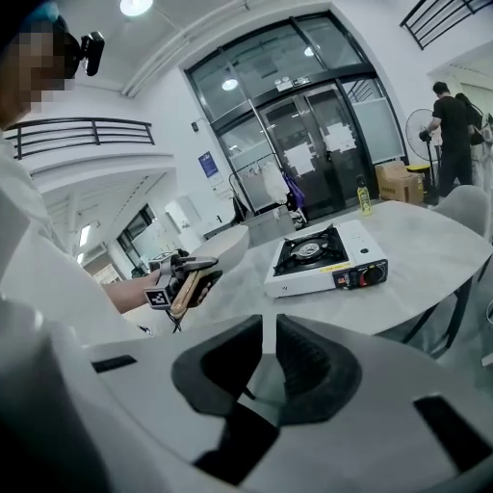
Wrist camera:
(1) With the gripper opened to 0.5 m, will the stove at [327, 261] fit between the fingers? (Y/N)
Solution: Y
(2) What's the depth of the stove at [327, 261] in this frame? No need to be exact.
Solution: about 14 in
